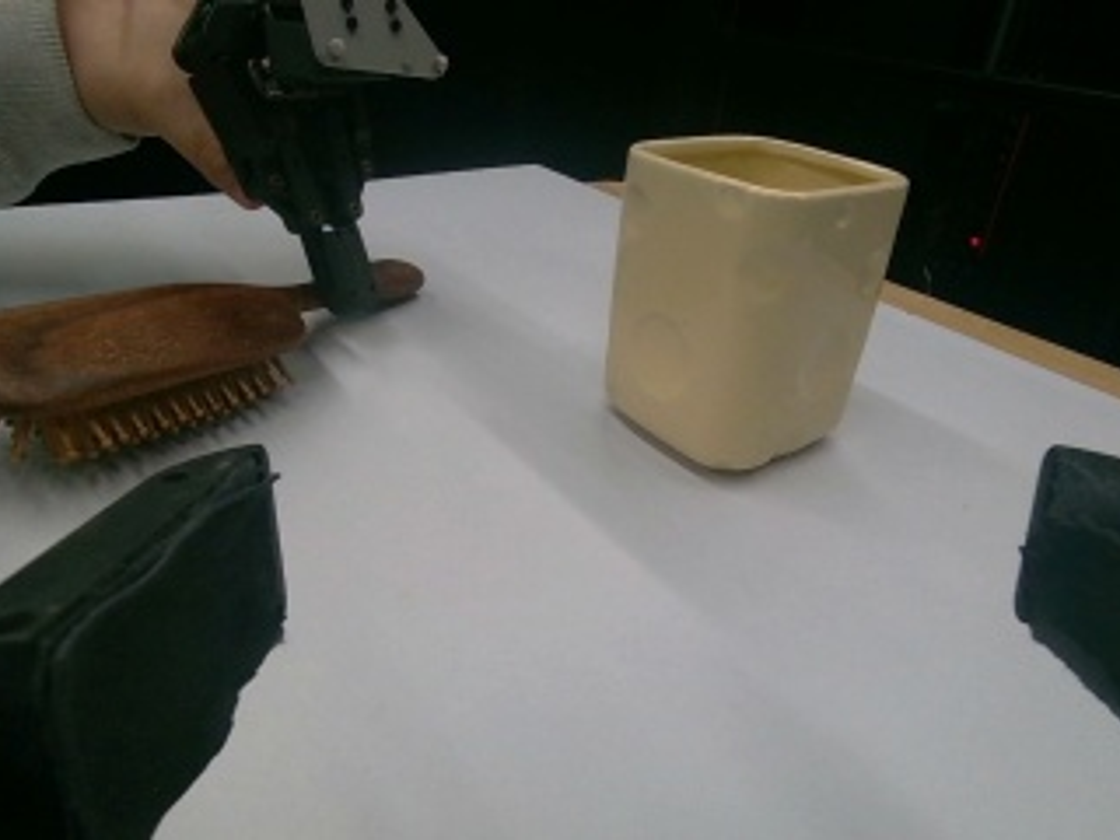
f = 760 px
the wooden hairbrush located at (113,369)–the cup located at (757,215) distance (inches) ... 8.7
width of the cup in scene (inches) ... 3.8
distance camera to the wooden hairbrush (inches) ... 10.2
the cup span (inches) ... 5.3
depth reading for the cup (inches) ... 9.4
